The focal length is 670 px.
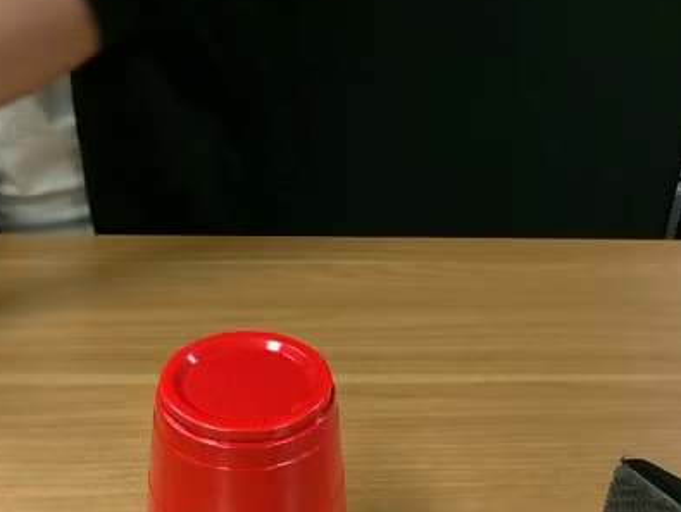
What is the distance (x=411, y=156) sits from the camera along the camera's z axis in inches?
31.47

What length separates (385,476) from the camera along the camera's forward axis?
1.159ft

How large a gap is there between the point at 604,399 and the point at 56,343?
360 mm

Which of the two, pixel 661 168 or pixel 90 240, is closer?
pixel 90 240

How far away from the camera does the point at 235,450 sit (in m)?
0.210

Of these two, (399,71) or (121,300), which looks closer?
(121,300)

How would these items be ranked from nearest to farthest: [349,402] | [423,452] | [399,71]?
1. [423,452]
2. [349,402]
3. [399,71]

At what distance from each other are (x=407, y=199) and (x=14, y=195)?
443 millimetres

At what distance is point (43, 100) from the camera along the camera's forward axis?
60.4 cm

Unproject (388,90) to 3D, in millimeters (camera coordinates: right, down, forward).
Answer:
(53, -185, 753)

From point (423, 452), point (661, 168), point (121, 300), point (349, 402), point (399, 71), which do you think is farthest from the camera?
point (661, 168)

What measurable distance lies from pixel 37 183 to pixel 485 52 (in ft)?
1.698

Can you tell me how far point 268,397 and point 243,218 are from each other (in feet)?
1.667

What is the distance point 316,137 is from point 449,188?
202 mm

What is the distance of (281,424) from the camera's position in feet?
0.702

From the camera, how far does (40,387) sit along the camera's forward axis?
1.316 ft

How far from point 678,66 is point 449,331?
630 millimetres

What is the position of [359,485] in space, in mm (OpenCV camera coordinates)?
(9, 118, 347)

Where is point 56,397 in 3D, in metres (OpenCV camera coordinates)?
(-0.173, 0.086, 0.393)

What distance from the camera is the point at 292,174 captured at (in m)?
0.731

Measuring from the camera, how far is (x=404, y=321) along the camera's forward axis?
501 millimetres

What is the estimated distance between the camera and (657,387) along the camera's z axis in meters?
0.444

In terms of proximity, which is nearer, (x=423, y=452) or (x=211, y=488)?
(x=211, y=488)
